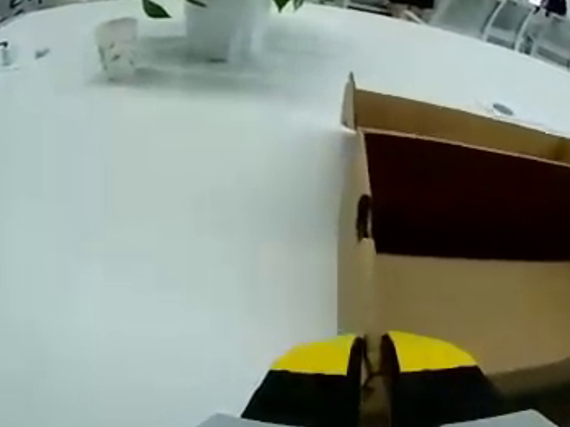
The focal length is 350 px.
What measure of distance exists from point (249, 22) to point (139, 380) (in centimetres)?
47.5

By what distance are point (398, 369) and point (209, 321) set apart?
0.497ft

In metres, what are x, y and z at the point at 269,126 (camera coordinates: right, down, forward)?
(-0.019, -0.095, 0.375)

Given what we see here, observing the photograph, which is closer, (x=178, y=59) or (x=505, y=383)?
(x=505, y=383)

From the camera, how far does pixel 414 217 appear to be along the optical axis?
0.230 m

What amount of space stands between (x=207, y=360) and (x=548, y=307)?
0.243 meters

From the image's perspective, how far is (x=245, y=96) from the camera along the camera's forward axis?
1.381 feet

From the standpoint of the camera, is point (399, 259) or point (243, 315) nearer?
point (243, 315)

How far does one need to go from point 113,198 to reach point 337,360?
0.858 feet

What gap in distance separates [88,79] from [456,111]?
53.9cm

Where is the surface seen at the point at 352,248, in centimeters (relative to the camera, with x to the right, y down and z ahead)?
(3.4, 1.8, 17.0)

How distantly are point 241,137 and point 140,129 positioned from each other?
0.399 feet

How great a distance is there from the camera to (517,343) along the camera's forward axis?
0.180 metres

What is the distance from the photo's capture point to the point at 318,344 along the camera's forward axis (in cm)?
10.1

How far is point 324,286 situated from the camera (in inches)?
9.15

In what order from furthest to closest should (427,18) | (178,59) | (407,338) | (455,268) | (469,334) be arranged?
(427,18) → (178,59) → (455,268) → (469,334) → (407,338)

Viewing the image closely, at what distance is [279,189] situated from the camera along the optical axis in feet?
0.989

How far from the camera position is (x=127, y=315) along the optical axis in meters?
0.209

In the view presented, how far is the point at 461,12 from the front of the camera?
1.606 meters

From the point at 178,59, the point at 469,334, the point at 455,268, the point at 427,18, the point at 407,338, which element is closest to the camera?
the point at 407,338

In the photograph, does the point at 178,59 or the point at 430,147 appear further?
the point at 178,59

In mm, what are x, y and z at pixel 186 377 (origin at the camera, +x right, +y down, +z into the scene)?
(-64, 96, 183)

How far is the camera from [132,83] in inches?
17.52
